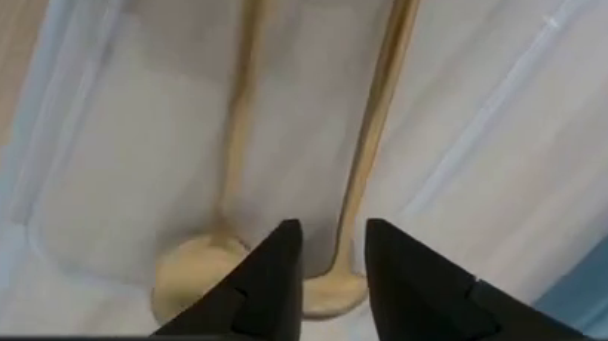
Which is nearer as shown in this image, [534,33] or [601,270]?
[534,33]

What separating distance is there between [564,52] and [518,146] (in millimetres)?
36

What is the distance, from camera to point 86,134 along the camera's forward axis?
13.4cm

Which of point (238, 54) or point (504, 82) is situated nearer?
point (238, 54)

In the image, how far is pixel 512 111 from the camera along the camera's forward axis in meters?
0.17

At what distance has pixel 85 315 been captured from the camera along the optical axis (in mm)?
173

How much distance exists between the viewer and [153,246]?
16.1cm

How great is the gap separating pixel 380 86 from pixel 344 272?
0.07 metres

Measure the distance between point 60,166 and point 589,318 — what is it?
231 mm

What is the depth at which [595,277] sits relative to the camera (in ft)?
0.74

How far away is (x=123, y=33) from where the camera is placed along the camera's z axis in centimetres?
12.0

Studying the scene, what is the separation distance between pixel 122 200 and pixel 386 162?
8.7 cm

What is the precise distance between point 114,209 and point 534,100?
0.14 metres

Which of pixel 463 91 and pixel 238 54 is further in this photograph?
pixel 463 91

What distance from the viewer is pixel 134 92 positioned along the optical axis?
13.0cm

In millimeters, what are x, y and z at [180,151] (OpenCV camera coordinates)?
(-37, -6, 143)

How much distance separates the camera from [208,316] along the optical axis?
0.206 feet

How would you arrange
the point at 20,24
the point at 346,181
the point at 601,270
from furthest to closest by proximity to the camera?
the point at 601,270 → the point at 346,181 → the point at 20,24

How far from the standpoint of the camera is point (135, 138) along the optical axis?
0.453ft

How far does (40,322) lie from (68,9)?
11.5cm

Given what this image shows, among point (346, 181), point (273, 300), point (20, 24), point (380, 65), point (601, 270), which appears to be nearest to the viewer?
point (273, 300)

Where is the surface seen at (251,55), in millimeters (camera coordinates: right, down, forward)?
(-14, -32, 131)

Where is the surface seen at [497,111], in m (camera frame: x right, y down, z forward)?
(0.066, -0.020, 0.164)
